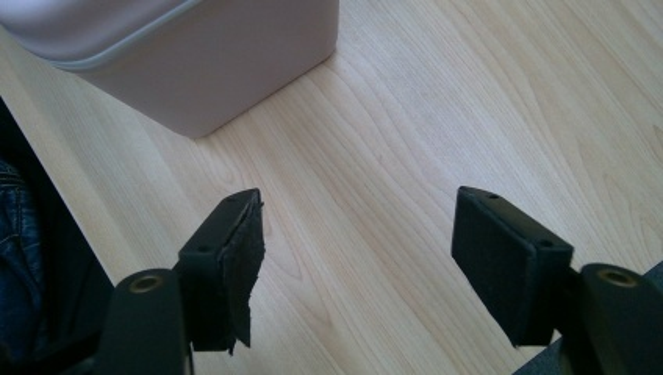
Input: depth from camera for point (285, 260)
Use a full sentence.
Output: The distance between the camera and point (285, 260) comes out to 252 mm.
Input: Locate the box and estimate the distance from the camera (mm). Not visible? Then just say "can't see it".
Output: (194, 53), 168 mm
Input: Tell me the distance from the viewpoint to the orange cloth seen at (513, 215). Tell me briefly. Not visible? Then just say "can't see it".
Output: can't see it
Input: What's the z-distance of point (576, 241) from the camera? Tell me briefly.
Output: Along the camera's viewing axis, point (576, 241) is 249 mm out.
